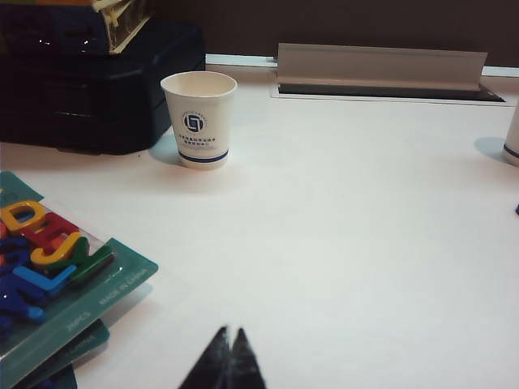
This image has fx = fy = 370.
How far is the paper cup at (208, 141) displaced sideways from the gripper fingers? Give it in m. Roughly 0.052 m to the left for the paper cup at (208, 141).
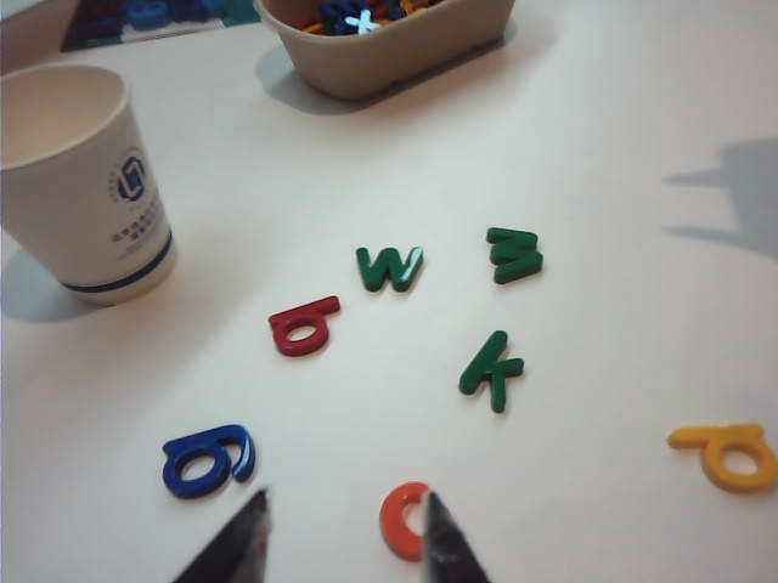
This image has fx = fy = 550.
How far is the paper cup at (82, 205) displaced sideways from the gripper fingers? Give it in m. Roughly 0.113 m to the left for the paper cup at (82, 205).
